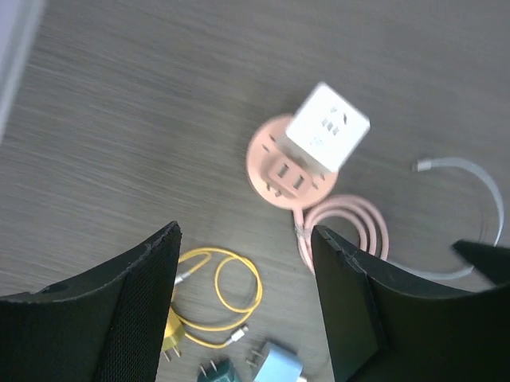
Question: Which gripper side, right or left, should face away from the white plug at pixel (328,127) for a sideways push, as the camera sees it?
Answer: left

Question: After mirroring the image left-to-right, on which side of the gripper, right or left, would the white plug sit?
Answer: left

